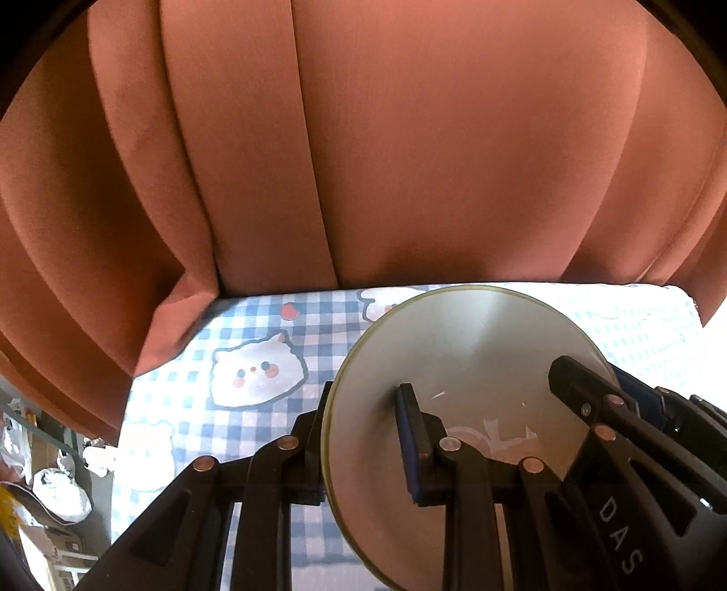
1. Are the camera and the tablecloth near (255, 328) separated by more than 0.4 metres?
no
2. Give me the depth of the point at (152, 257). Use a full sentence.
In camera coordinates, the point at (152, 257) has a depth of 0.289 metres.
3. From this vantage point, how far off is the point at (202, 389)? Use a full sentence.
The z-distance from the camera to the point at (202, 389) is 0.249 metres.
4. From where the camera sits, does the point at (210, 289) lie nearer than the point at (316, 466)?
no
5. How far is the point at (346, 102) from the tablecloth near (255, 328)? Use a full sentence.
As the crow flies, the point at (346, 102) to the tablecloth near (255, 328) is 0.245 metres.
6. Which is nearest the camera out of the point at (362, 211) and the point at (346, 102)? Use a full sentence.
Looking at the point at (362, 211) and the point at (346, 102), what sits nearer the lens is the point at (346, 102).
